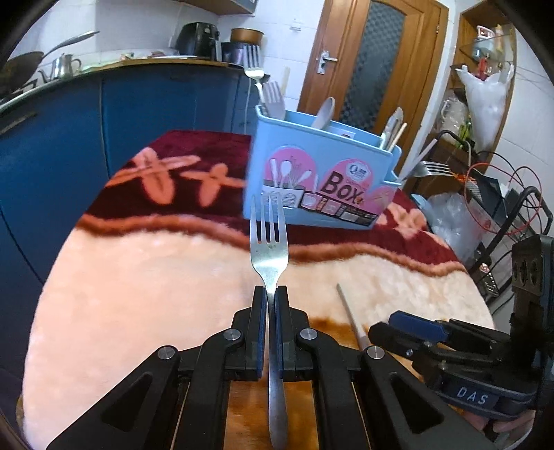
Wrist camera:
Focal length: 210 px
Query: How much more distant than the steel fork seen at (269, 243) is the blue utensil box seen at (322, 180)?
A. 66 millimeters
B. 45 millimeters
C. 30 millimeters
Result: A
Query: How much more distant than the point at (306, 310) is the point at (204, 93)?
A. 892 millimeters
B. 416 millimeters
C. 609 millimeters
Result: C
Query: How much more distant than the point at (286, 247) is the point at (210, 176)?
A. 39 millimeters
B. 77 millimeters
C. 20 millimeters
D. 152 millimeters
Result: D
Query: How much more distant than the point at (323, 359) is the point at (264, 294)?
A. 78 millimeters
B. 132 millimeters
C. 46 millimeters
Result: C
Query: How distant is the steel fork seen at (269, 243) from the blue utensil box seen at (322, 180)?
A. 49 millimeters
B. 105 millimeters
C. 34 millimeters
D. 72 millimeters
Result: B
